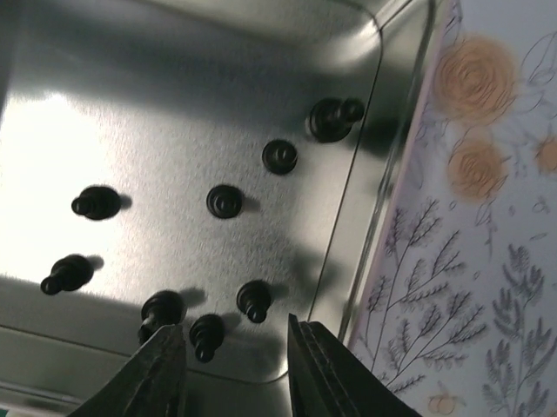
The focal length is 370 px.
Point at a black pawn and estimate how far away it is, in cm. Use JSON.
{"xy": [252, 299], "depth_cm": 16.9}
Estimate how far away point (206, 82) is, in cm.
16.6
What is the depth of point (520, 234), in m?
0.182
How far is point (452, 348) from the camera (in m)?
0.185
